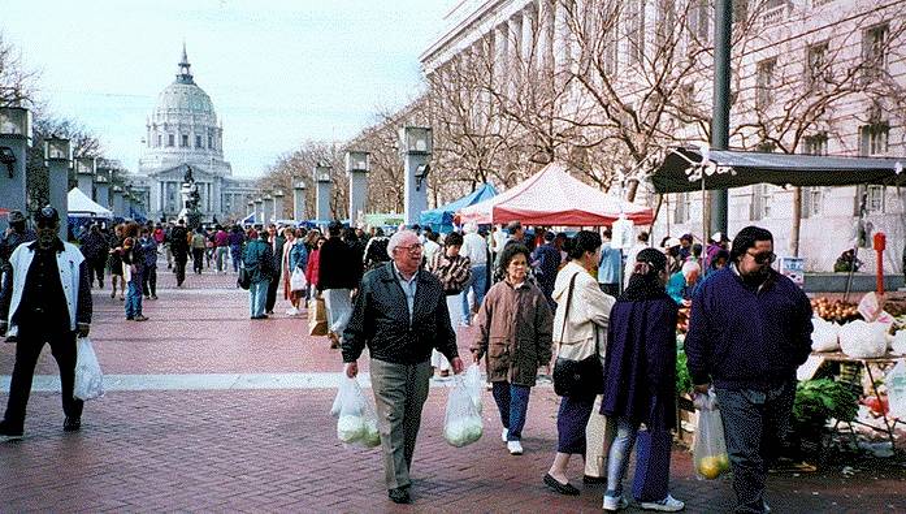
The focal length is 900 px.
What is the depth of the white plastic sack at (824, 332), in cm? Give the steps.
Opposite edges: (818, 317), (818, 352)
Real span ~ 28.3 cm
Span in pixels = 352 - 317 = 35 px
Distance from the camera = focal length * real span / span in pixels = 900 * 28.3 / 35 = 727.7 cm
